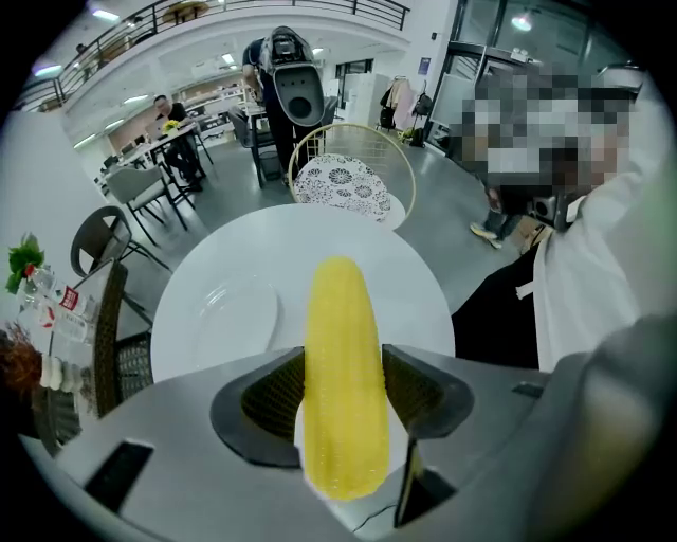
(1) Tell me: pixel (420, 318) or pixel (461, 244), which is nearer the camera?
Solution: pixel (420, 318)
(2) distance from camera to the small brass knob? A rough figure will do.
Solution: There isn't a small brass knob in this view.
(3) Work out how far the corn cob is from the camera's viewpoint. A rough figure will do.
Solution: 9 centimeters
(4) For pixel (308, 165) and pixel (386, 327), which is farther from the camera?
Solution: pixel (308, 165)
